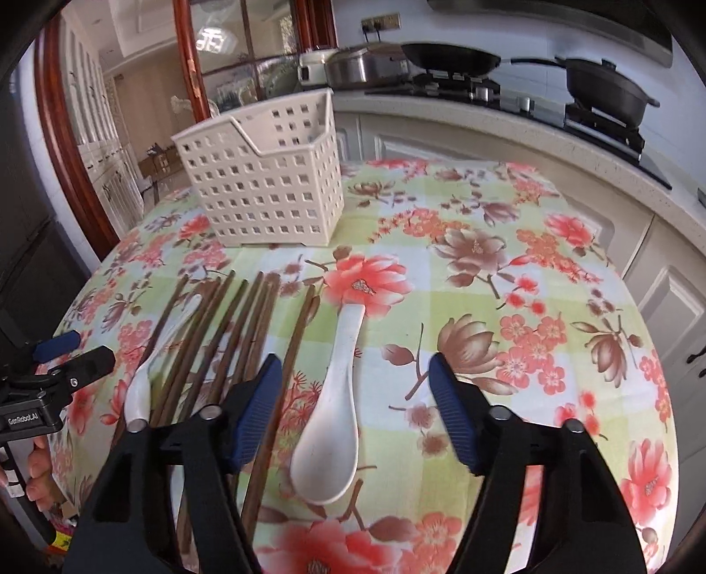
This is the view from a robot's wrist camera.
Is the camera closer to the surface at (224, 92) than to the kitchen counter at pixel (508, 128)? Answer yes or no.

no

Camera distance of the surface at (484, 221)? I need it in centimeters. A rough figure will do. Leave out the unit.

28

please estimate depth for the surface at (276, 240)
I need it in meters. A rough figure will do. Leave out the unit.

0.28

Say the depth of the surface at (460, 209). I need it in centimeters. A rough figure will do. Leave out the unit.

30

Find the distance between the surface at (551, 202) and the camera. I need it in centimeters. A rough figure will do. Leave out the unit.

31

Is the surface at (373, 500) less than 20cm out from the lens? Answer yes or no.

yes

